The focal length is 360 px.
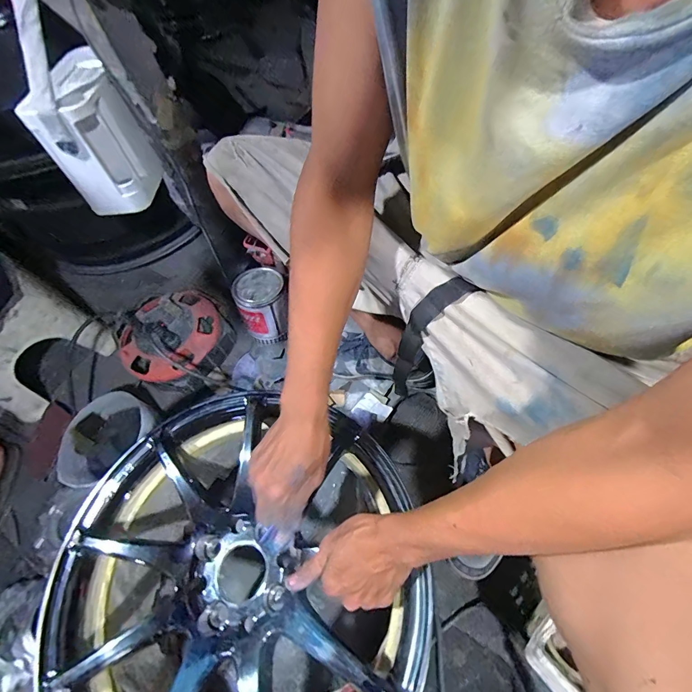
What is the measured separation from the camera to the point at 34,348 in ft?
2.326

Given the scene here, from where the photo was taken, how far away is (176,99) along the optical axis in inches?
21.55

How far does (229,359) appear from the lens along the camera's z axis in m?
0.754

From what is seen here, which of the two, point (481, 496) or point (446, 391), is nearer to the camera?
point (481, 496)

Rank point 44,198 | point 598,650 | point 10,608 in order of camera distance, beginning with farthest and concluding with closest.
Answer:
point 44,198 > point 10,608 > point 598,650

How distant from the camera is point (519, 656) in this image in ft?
1.635

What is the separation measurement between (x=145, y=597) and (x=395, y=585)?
0.378 metres

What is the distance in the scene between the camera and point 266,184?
1.501 ft

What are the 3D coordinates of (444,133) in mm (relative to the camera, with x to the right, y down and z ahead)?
(60, -131, 224)

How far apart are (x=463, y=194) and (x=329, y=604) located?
58.9 centimetres

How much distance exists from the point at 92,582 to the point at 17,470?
1.252ft

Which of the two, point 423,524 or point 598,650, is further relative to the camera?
point 423,524

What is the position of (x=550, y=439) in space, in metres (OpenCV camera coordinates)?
(0.149, 0.068, 0.265)

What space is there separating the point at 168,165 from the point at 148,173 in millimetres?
56

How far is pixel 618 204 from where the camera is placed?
180 millimetres

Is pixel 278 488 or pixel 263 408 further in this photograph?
pixel 263 408

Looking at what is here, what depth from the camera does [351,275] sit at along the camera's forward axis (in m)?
0.366

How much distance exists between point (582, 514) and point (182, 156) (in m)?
0.684

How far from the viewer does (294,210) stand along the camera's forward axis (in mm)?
347

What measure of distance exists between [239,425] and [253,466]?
0.151 m

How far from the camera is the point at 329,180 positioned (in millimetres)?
316

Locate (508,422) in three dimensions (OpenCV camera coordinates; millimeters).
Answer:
(150, 70, 334)

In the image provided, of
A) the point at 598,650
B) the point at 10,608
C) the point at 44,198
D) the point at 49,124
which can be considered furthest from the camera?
the point at 44,198
